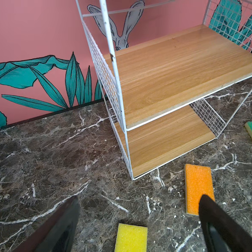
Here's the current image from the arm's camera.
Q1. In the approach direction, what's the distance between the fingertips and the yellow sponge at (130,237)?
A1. 113 mm

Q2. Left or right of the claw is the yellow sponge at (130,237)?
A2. left

